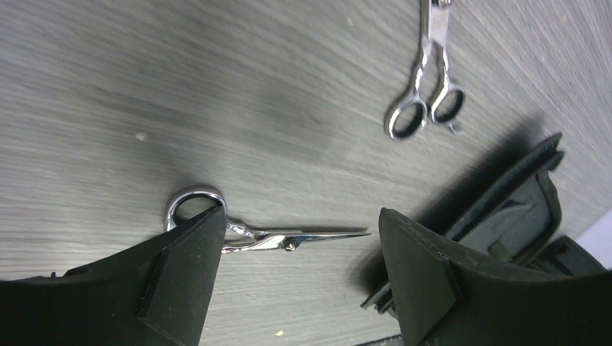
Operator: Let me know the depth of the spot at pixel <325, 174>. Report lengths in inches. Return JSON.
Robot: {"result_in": 6.9}
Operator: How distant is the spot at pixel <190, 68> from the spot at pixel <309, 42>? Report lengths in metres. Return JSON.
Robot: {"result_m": 0.047}
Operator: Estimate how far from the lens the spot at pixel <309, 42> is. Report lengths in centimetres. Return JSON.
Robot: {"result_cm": 12.5}
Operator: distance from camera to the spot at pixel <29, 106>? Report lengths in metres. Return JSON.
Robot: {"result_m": 0.096}
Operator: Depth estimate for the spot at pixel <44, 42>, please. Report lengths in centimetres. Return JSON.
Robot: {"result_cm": 8.9}
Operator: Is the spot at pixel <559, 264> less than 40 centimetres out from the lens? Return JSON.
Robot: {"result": false}
